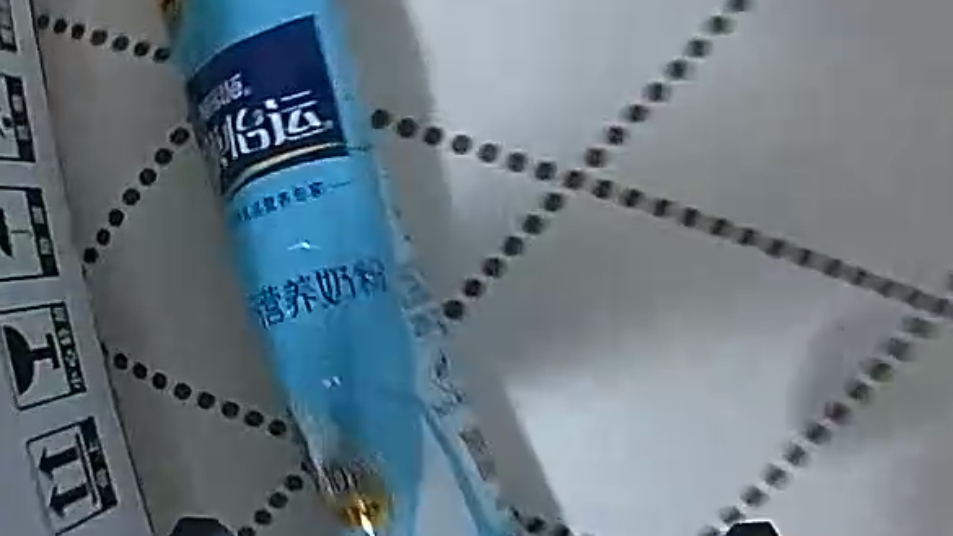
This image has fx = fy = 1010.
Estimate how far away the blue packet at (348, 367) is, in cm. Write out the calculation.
Real span ≈ 2.5 cm
Opposite edges: (286, 390), (444, 334)
Apparent span = sqrt((444 - 286)^2 + (390 - 334)^2) = 168 px
Distance = focal length * real span / apparent span = 1010 * 2.5 / 168 = 15.0 cm
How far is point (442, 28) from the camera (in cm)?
15.9
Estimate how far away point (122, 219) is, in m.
0.173
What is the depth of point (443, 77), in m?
0.160
